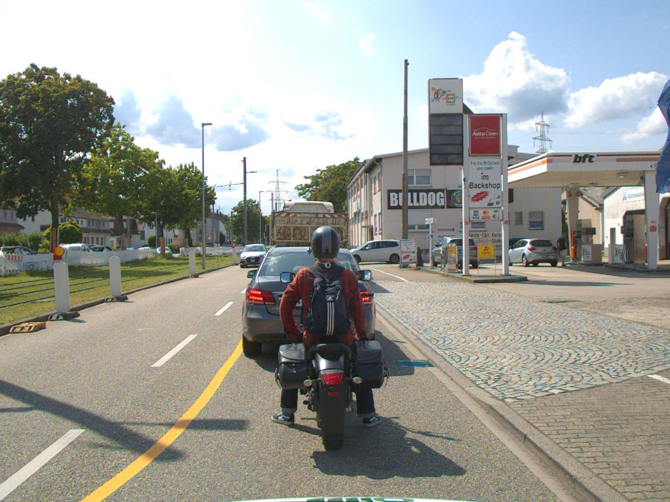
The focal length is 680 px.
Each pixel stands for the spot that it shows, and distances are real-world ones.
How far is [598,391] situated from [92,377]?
218 inches

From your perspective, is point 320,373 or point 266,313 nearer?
point 320,373

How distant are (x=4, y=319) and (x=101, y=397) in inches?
332

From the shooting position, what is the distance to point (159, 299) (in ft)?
61.5

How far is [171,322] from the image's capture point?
13353 millimetres

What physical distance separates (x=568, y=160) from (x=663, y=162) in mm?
11346

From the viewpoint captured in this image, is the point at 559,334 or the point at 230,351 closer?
the point at 230,351

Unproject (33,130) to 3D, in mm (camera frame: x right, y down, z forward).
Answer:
(-18040, -6859, 40164)

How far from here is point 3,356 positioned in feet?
32.4

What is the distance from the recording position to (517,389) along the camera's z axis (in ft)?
23.1

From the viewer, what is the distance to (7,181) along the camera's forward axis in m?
37.4

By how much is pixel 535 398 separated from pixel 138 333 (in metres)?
7.60

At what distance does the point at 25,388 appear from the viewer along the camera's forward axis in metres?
7.41

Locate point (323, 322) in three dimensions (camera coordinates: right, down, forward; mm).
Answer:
(-85, 519, 5148)

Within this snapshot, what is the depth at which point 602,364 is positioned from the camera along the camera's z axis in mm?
8167

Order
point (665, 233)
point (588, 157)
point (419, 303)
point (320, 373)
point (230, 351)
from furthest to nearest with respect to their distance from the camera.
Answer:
point (665, 233) → point (588, 157) → point (419, 303) → point (230, 351) → point (320, 373)

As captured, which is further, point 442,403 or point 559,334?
point 559,334

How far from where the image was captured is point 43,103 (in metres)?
38.8

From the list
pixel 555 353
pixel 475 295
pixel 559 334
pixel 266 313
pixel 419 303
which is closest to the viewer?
pixel 266 313

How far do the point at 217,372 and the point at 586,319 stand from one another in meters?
7.26

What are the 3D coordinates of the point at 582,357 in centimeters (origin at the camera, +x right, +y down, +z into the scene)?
(318, 130, 874)

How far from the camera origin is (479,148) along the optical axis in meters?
26.3

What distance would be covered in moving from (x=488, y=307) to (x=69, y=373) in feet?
31.3
